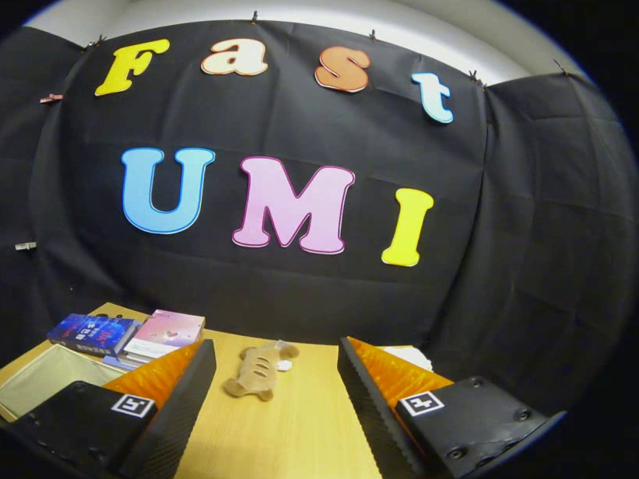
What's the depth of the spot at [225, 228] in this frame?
Close to 0.768 m.
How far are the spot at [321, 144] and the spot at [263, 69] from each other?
That's roughly 0.394 m.
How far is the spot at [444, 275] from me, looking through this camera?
I'd say 0.952 m.
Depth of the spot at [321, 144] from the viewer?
The spot at [321, 144] sits about 0.778 m away.
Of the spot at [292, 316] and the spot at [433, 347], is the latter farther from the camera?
yep
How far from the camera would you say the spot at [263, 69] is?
I'd say 0.696 m.
